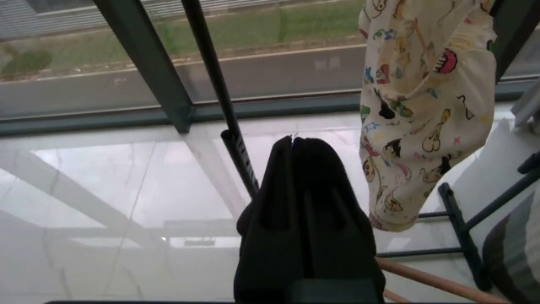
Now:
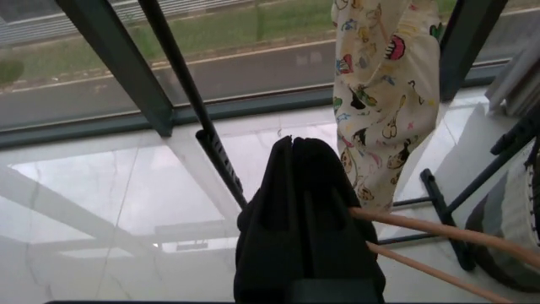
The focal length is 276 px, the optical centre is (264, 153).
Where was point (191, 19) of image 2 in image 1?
[216, 19]
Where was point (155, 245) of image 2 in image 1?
[163, 239]
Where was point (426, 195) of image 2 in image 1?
[443, 209]
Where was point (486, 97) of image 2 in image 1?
[512, 113]
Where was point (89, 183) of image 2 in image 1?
[106, 174]
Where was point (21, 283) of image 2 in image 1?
[37, 266]
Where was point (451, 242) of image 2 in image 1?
[467, 260]
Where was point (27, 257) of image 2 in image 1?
[44, 242]
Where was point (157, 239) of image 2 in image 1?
[165, 233]
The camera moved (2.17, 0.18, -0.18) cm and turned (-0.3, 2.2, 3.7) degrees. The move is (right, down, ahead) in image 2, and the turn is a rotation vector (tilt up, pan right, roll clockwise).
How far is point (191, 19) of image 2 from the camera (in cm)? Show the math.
Same point in image 1: (216, 19)
Lens distortion: small
Without the rotation = (216, 19) rotated by (0.3, -2.2, -3.7) degrees = (196, 20)
Shift in x = 196 − 191 = 5 px, too small to triangulate
Depth by eye ≈ 117.6 cm
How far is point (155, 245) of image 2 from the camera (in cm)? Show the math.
Same point in image 1: (163, 239)
Lens distortion: small
Without the rotation = (163, 239) rotated by (0.3, -2.2, -3.7) degrees = (157, 245)
Shift in x = 157 − 155 = 2 px, too small to triangulate
Depth by eye ≈ 113.4 cm
